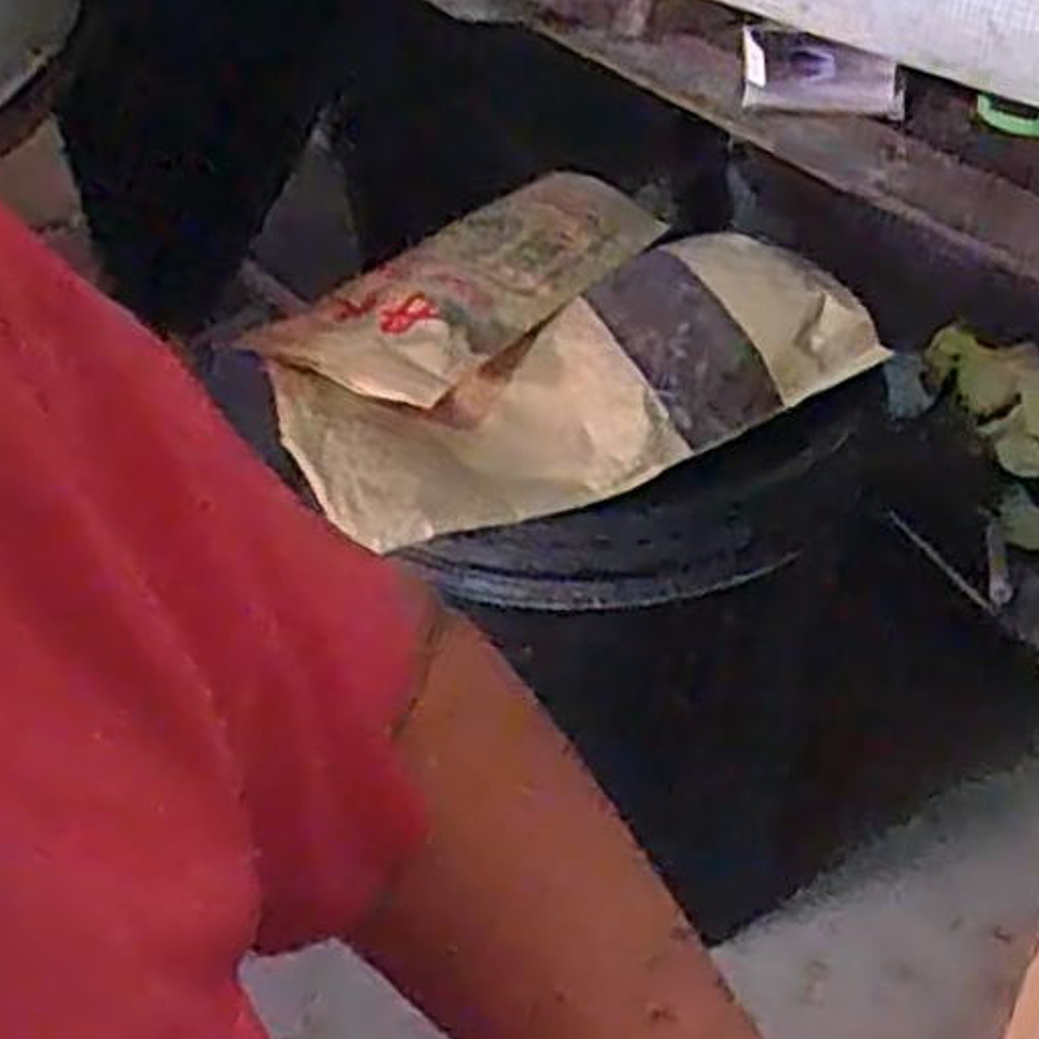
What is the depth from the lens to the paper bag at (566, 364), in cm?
80.4
